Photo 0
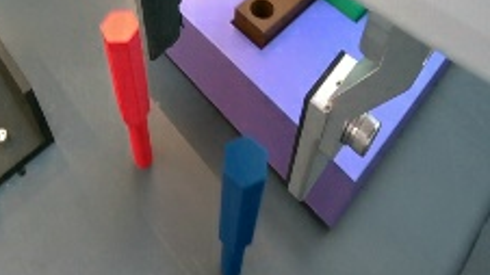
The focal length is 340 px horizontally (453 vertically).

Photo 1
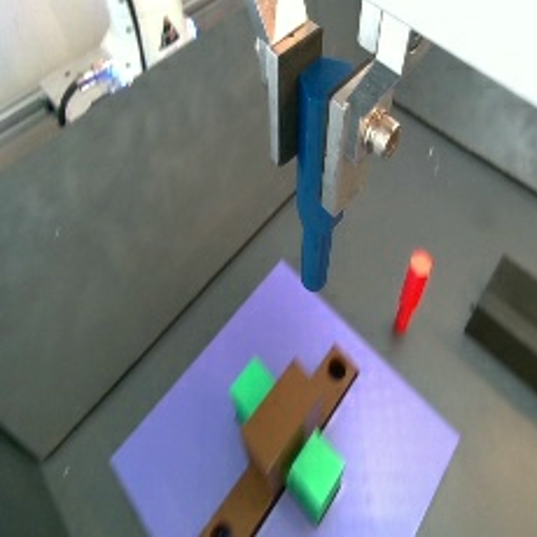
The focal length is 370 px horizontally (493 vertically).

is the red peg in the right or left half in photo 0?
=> left
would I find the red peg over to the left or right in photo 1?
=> right
